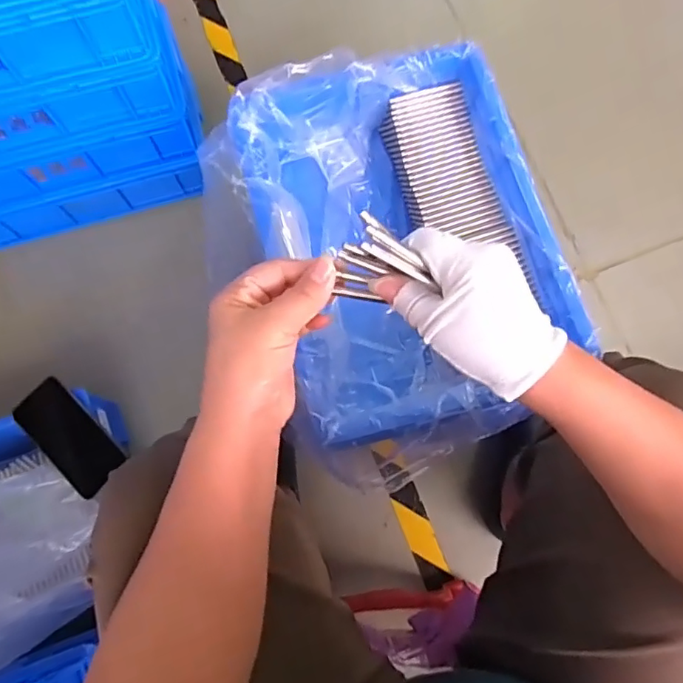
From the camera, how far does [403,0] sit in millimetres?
1023

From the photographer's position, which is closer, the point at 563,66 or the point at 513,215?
the point at 513,215

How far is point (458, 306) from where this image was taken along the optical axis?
32.0cm

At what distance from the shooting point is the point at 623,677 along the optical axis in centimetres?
39.3

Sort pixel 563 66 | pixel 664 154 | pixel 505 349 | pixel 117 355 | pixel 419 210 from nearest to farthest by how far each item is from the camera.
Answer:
1. pixel 505 349
2. pixel 419 210
3. pixel 117 355
4. pixel 664 154
5. pixel 563 66

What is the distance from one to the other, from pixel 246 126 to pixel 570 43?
1247 millimetres

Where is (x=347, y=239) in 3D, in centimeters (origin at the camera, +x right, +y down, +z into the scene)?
(0.7, -13.1, 70.1)

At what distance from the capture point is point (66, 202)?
851 mm

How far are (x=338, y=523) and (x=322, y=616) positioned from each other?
0.42 m

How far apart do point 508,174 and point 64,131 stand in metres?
0.57

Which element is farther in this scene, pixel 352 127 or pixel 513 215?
pixel 352 127

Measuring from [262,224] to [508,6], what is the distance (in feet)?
4.69

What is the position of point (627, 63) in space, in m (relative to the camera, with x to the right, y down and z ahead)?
(0.698, -0.678, 1.332)

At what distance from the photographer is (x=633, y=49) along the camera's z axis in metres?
1.31

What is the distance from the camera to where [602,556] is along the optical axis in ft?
1.37

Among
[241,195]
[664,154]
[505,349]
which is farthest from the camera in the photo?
[664,154]

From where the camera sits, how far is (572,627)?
423 mm

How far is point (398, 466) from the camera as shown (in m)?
0.81

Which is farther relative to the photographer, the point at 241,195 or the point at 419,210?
the point at 419,210

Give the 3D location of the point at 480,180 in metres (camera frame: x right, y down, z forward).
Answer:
(0.165, -0.191, 0.650)

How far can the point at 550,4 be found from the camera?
147.4 centimetres

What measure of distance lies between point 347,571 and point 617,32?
1383 millimetres

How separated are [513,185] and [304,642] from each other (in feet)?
1.64
